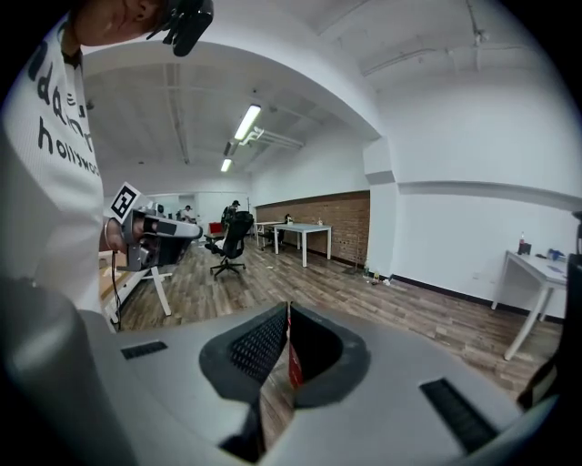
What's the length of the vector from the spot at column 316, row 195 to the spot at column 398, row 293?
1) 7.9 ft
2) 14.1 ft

1

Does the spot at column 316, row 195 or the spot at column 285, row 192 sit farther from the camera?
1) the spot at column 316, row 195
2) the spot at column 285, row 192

2

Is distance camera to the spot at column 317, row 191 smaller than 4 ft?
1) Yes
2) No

2

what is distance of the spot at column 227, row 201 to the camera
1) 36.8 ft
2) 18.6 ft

2

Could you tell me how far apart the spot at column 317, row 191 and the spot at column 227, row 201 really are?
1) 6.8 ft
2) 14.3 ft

2

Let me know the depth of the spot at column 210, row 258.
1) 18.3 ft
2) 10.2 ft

2

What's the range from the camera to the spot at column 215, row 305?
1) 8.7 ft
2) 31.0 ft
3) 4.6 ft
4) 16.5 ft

3

